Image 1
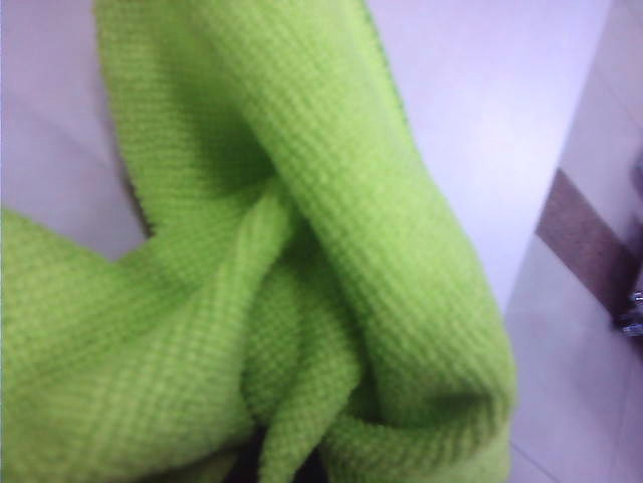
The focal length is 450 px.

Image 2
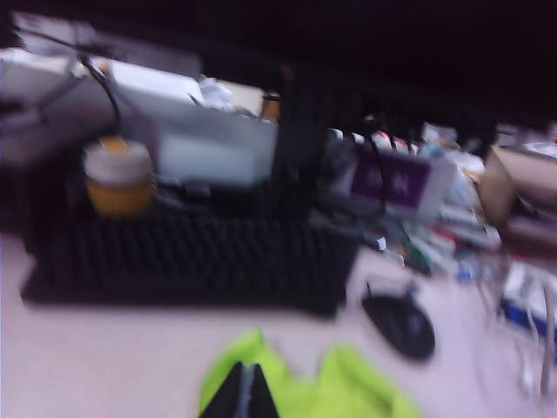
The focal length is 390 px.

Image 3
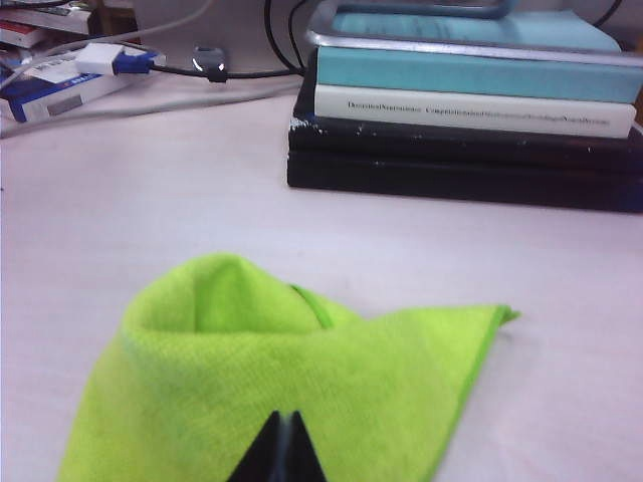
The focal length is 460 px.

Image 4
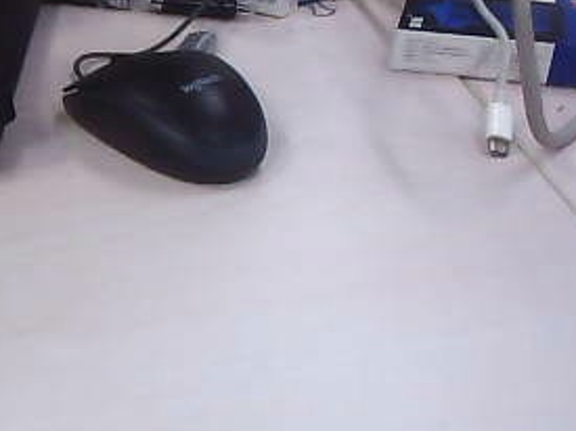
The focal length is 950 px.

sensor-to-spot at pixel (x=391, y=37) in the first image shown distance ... 15.7 centimetres
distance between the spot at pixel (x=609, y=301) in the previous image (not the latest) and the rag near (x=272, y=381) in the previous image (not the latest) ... 23.5 centimetres
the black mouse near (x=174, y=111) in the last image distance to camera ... 39.9 centimetres
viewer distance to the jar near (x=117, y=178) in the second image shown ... 51.6 centimetres
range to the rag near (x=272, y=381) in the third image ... 14.8 centimetres
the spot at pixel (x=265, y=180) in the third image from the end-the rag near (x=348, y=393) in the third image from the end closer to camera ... The rag near (x=348, y=393) in the third image from the end
